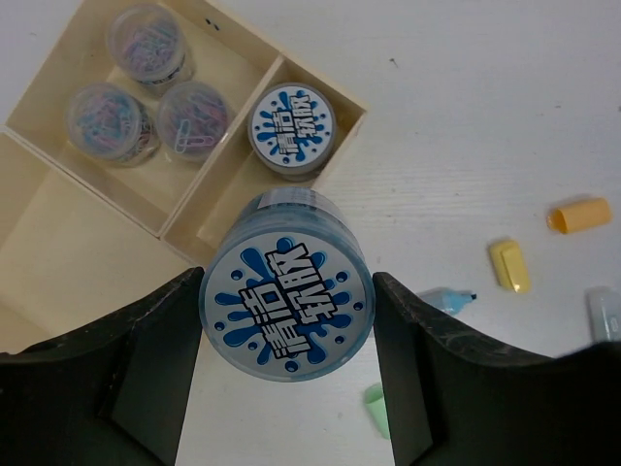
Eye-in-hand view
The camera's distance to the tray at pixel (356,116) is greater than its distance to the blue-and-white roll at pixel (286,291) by 14.5 centimeters.
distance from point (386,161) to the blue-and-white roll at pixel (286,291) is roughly 24.1 centimeters
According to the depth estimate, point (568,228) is 32.2 centimeters from the camera.
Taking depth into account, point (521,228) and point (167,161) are 32.7 centimeters apart.
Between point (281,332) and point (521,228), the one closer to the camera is point (281,332).
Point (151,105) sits 34.5 centimeters from the camera.
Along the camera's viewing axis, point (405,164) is 34.3 centimeters out.
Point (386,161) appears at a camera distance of 34.4 centimeters.
